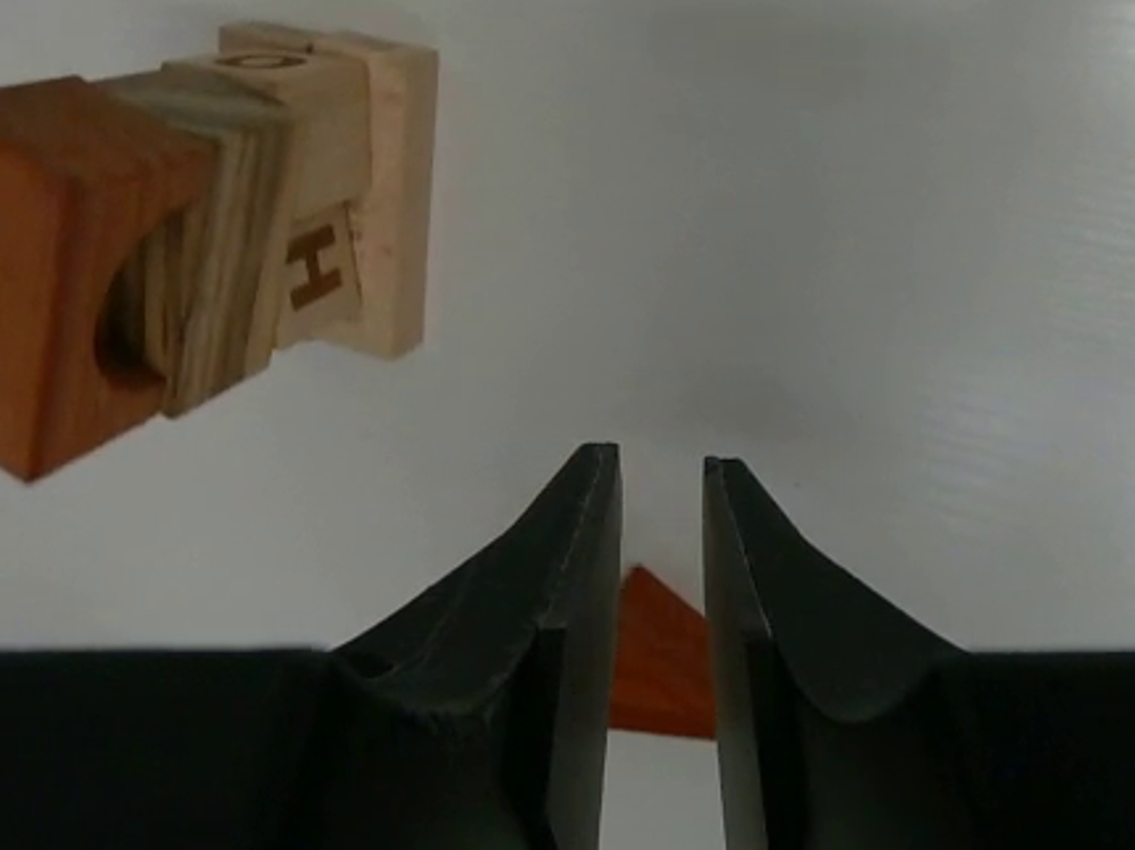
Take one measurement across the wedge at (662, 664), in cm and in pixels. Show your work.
True size ≈ 3.6 cm
Opposite edges: (662, 584), (662, 735)
Apparent size = 735 − 584 = 151 px
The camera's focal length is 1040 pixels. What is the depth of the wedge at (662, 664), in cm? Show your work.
Distance = focal length × true size / apparent size = 1040 × 3.6 / 151 = 24.8 cm
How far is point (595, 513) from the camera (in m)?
0.114
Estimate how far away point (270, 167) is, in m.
0.200
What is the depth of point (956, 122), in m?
0.206
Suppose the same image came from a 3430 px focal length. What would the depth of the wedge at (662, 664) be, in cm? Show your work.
Distance = focal length × true size / apparent size = 3430 × 3.6 / 151 = 81.8 cm
